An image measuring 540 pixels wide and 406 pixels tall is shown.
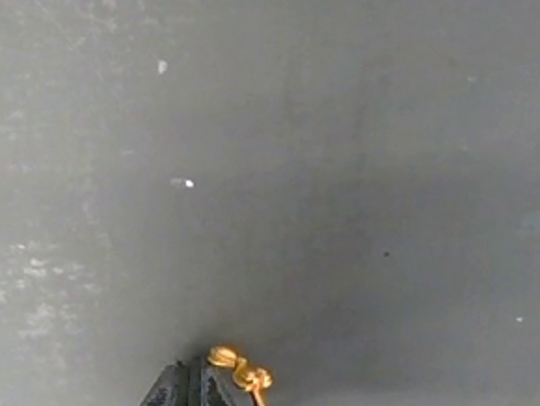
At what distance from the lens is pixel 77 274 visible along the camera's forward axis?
0.459ft

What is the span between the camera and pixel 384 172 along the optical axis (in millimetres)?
137

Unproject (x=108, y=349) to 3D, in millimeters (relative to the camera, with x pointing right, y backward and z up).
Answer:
(-33, -145, -30)

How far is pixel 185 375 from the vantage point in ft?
0.431

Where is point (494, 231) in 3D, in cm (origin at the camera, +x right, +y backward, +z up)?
(4.2, -14.2, -0.6)

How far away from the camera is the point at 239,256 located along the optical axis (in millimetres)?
141

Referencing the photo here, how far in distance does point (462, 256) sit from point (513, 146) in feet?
0.073

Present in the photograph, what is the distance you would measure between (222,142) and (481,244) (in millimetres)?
53

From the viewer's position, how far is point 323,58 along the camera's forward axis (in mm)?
130

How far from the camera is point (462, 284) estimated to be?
5.72 inches

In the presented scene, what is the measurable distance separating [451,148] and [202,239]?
1.91 inches

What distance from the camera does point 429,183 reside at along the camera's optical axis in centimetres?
13.9

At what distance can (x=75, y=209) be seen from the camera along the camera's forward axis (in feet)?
0.445

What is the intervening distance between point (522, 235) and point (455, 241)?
13 millimetres

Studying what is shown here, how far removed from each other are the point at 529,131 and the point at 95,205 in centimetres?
8.0

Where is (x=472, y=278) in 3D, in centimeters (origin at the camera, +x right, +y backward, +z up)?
(3.9, -14.5, -1.5)

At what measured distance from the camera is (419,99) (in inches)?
5.26
